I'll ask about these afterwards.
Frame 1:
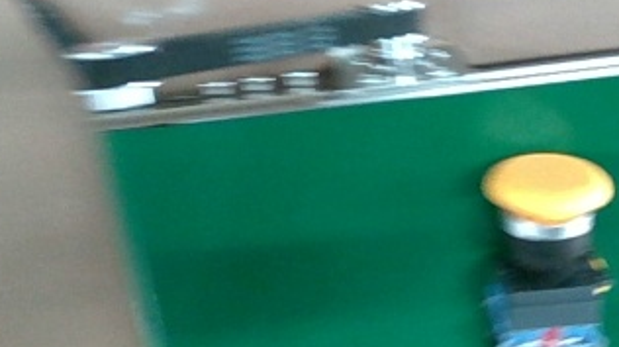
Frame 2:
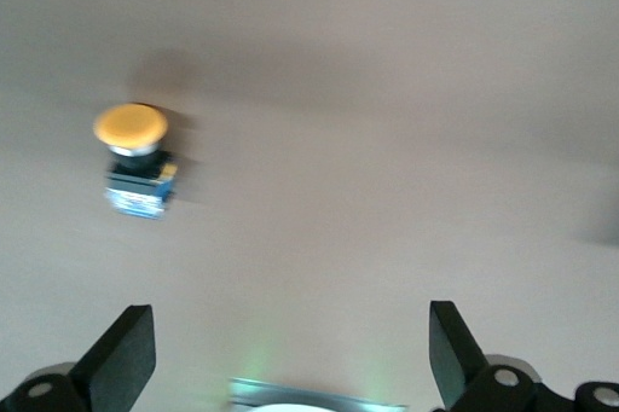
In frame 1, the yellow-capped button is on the right.
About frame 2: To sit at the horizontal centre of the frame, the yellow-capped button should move right.
